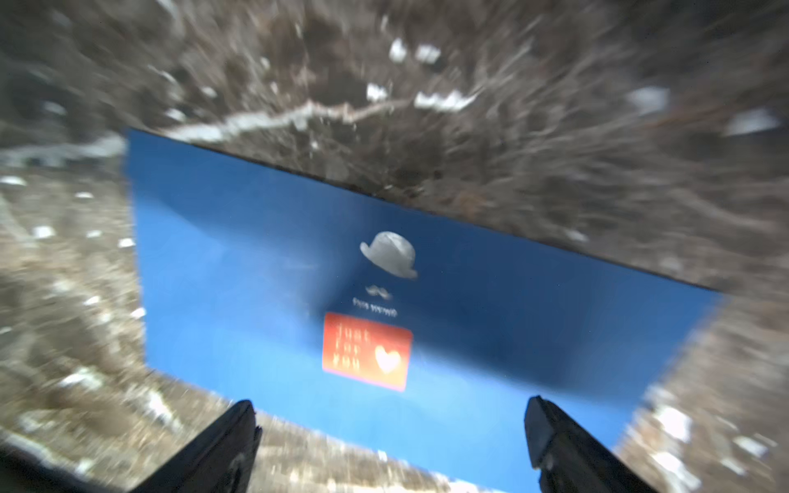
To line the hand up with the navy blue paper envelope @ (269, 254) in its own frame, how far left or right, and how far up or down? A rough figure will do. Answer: 5 cm to the left / 4 cm up
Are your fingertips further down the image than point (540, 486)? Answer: no
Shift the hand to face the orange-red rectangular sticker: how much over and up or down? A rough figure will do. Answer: 1 cm to the left / 0 cm up
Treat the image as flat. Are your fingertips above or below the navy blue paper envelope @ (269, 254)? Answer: below
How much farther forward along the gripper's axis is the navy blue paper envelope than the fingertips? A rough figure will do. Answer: 4 cm
